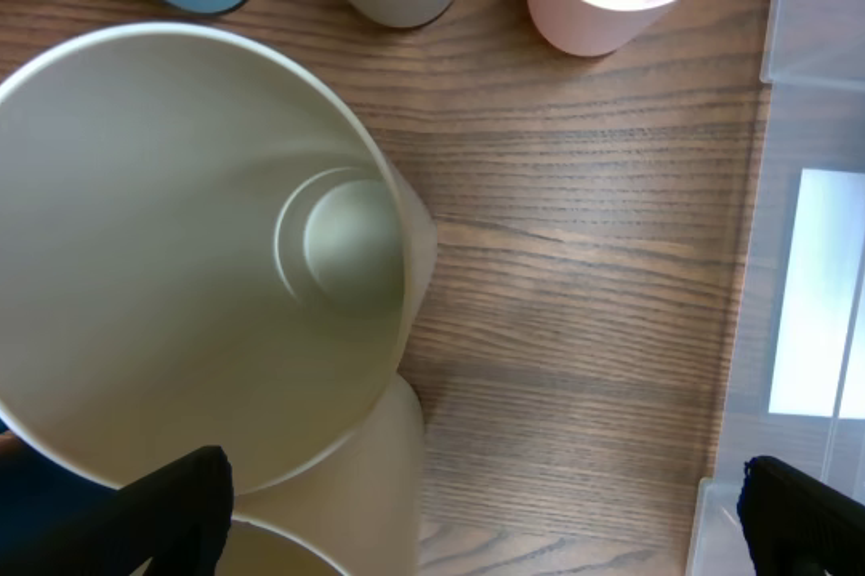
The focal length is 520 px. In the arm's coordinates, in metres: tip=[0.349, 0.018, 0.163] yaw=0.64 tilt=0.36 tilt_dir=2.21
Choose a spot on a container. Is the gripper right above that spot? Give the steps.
Container: pixel (846, 405)
Going straight down, the gripper lands at: (487, 324)
Gap right in the image ≈ 0.187 m
Gap up in the image ≈ -0.041 m
Image right, in the arm's axes = (cos(yaw), sin(yaw)) = (cos(0.64), sin(0.64)) = (0.802, 0.597)
Image up, in the arm's axes = (-sin(yaw), cos(yaw)) = (-0.597, 0.802)
Move = gap right × image right + gap up × image up = 0.187 × (0.802, 0.597) + (-0.041) × (-0.597, 0.802) = (0.174, 0.079) m
Target = tip + move = (0.349, 0.018) + (0.174, 0.079) = (0.523, 0.097) m
Length of the move = √(0.174² + 0.079²) = 0.191 m
Lined up (within 0.02 m)? 0.191 ≥ 0.02, so no
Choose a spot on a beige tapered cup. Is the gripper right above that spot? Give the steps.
Beige tapered cup: pixel (205, 229)
Going straight down, the gripper lands at: (487, 324)
Gap right in the image ≈ -0.098 m
Gap up in the image ≈ 0.046 m
Image right, in the arm's axes = (cos(yaw), sin(yaw)) = (cos(0.64), sin(0.64)) = (0.802, 0.597)
Image up, in the arm's axes = (-sin(yaw), cos(yaw)) = (-0.597, 0.802)
Move = gap right × image right + gap up × image up = -0.098 × (0.802, 0.597) + 0.046 × (-0.597, 0.802) = (-0.106, -0.022) m
Target = tip + move = (0.349, 0.018) + (-0.106, -0.022) = (0.243, -0.004) m
Length of the move = √((-0.106)² + (-0.022)²) = 0.108 m
Lined up (within 0.02 m)? 0.108 ≥ 0.02, so no
